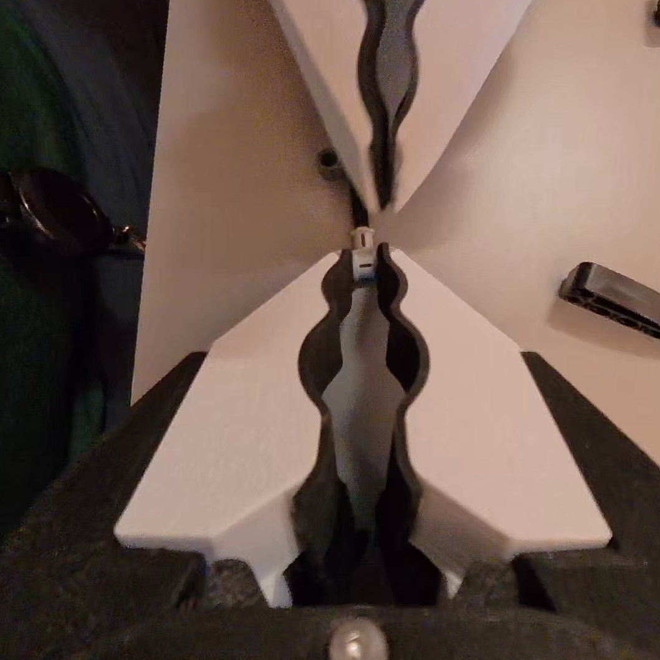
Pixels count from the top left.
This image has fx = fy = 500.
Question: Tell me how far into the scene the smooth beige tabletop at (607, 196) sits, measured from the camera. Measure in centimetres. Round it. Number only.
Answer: 15

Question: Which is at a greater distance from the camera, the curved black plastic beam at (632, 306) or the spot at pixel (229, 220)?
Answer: spot at pixel (229, 220)

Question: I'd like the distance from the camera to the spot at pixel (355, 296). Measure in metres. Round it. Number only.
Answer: 0.15

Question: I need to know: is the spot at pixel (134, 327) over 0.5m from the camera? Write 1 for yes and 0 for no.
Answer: 0

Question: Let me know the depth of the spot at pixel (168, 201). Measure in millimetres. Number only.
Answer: 167

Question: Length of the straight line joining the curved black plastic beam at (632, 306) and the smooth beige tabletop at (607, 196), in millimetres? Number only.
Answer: 41

